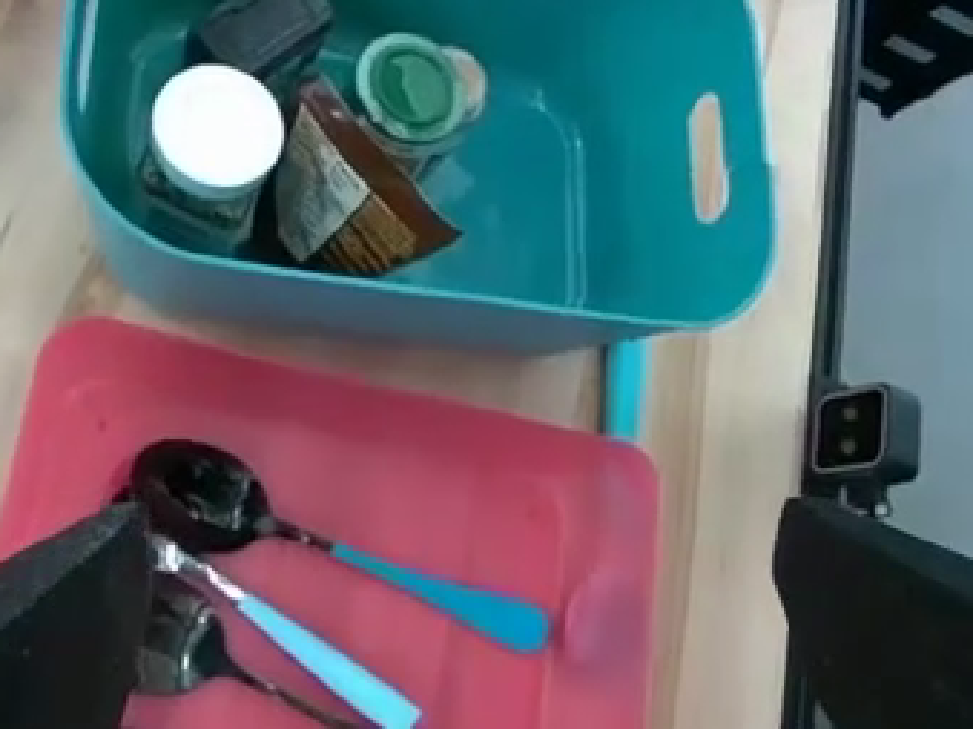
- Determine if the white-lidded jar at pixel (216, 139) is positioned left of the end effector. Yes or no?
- yes
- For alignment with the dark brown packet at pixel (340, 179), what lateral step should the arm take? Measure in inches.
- left 1.1 inches
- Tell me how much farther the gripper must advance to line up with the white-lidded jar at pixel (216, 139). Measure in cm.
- ~22.6 centimeters
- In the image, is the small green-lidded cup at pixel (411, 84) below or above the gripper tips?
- above
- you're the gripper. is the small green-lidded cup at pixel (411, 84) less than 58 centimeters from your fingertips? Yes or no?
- yes
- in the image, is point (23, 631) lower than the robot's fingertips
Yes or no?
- yes
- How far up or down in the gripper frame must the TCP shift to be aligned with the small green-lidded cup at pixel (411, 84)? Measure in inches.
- up 1.5 inches
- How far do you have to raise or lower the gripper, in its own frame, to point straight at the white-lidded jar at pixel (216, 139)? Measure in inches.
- up 0.9 inches
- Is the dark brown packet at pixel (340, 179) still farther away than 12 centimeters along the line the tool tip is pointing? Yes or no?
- yes
